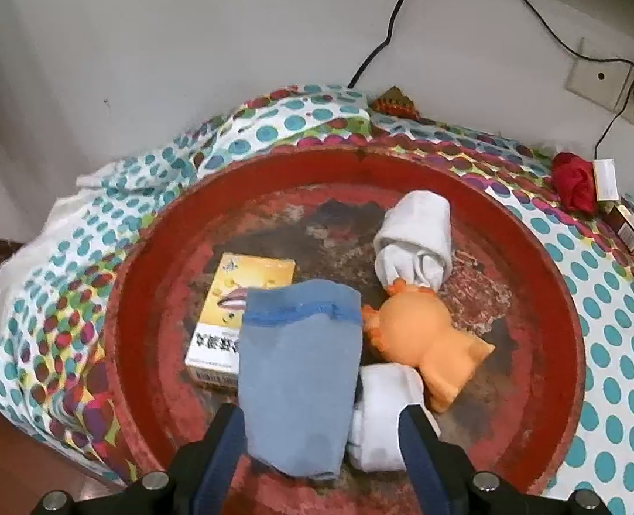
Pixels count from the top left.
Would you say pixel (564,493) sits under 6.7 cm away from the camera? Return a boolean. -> false
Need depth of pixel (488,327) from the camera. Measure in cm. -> roughly 24.3 cm
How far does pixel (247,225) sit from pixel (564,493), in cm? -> roughly 32.1 cm
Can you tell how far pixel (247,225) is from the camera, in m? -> roughly 0.303 m
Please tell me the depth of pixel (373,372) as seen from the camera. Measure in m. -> roughly 0.175 m
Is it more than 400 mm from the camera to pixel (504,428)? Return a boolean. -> false
